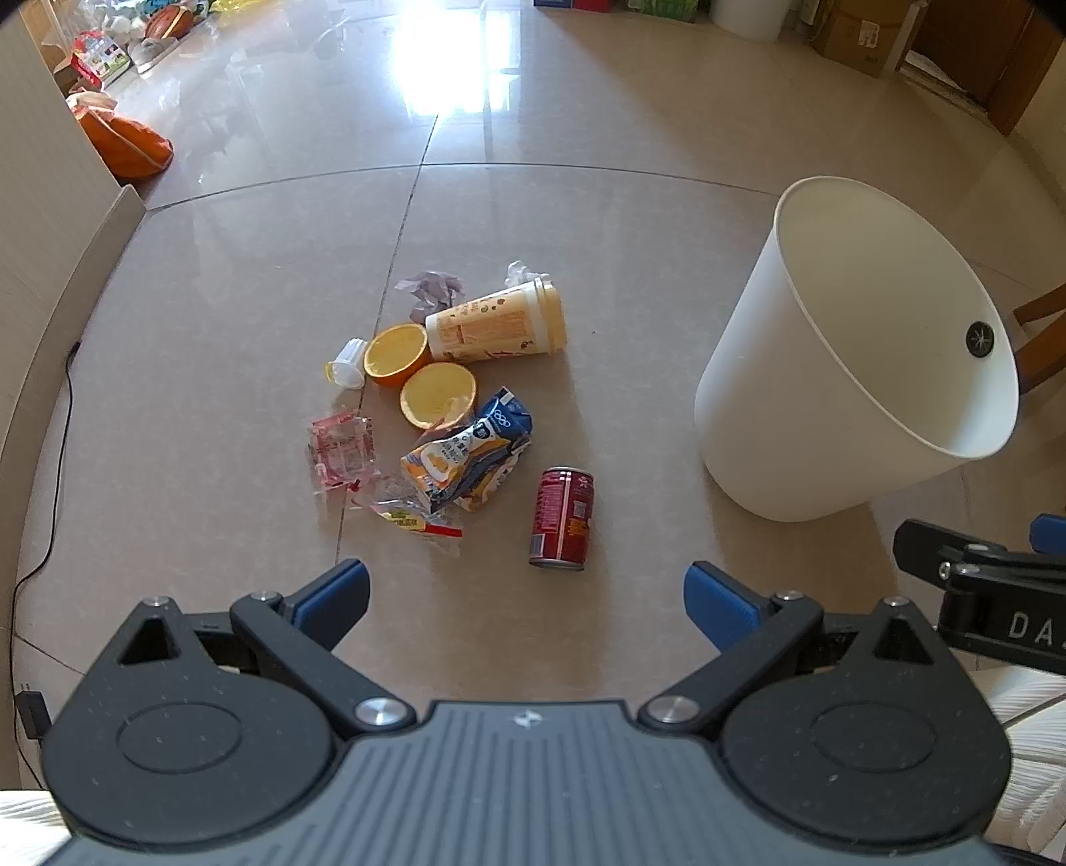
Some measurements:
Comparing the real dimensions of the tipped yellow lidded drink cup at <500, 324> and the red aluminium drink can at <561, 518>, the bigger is the tipped yellow lidded drink cup.
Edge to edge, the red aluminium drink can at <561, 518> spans 50 mm.
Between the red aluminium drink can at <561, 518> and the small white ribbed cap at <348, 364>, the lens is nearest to the red aluminium drink can.
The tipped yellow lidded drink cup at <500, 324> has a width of 64 mm.
